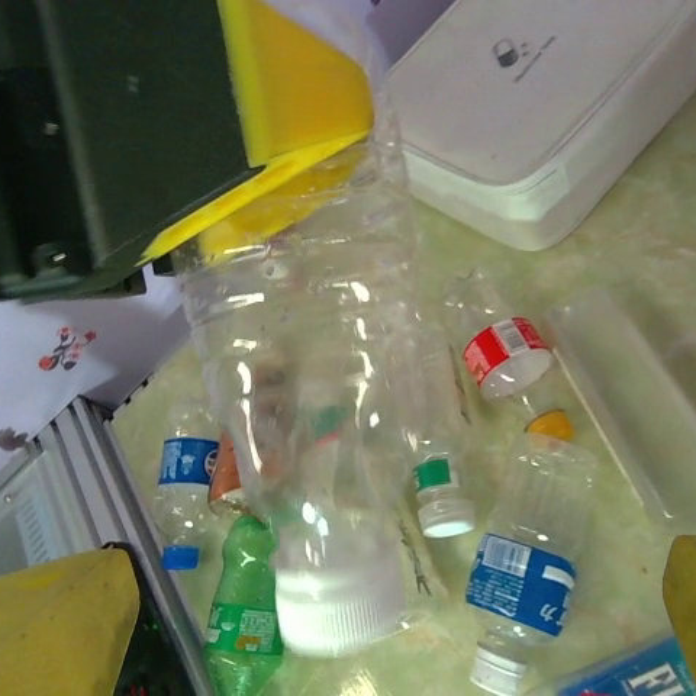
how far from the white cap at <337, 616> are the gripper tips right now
About 4.8cm.
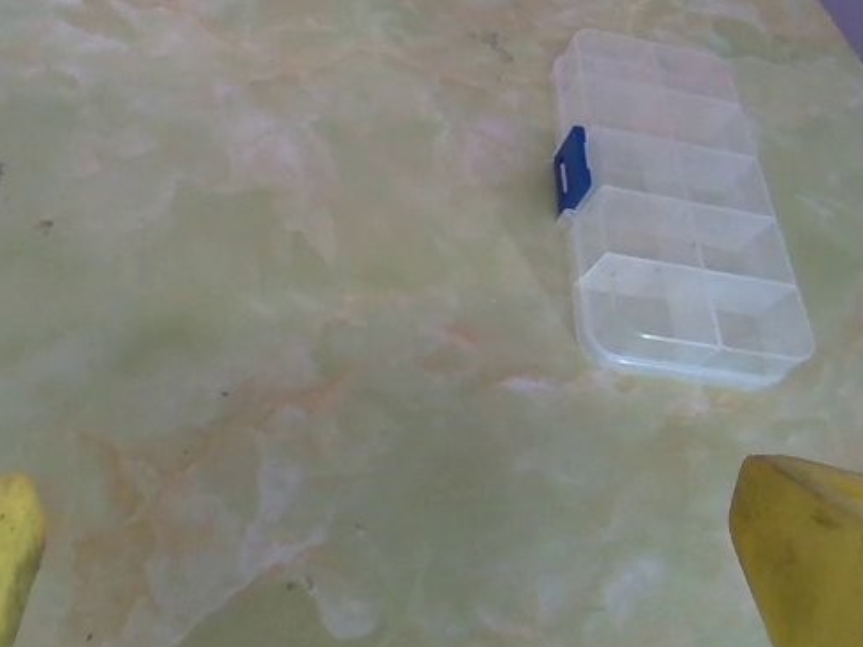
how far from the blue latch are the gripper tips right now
About 15.8cm.
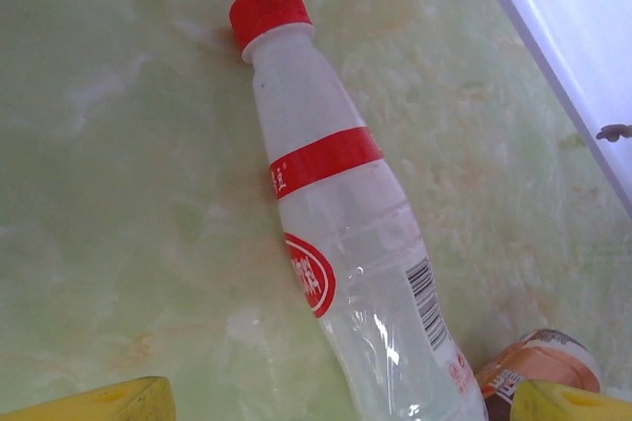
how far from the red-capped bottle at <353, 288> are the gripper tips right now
About 6.3cm.
